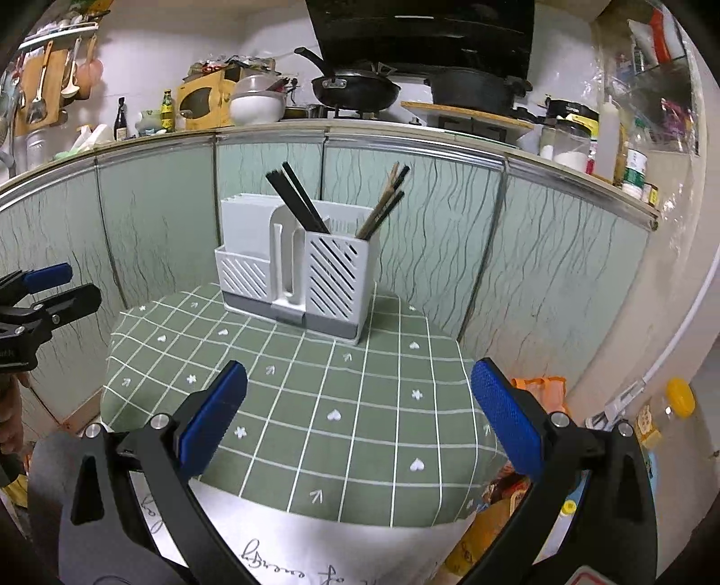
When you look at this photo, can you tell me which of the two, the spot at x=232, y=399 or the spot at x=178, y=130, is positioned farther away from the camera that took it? spot at x=178, y=130
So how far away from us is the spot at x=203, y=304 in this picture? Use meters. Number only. 0.446
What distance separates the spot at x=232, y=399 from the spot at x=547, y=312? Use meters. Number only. 0.714
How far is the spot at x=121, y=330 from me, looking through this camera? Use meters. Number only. 0.340
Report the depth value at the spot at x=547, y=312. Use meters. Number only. 0.575
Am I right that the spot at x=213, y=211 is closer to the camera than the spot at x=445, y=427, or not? no
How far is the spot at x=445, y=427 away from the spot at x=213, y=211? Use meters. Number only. 0.990
